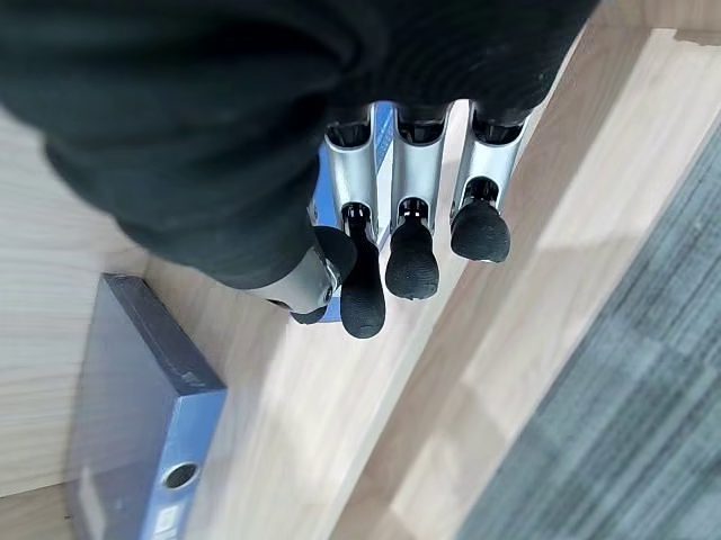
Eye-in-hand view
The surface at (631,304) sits 19 inches from the camera.
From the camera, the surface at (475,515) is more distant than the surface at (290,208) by 21 inches.
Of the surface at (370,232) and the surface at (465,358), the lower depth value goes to the surface at (370,232).
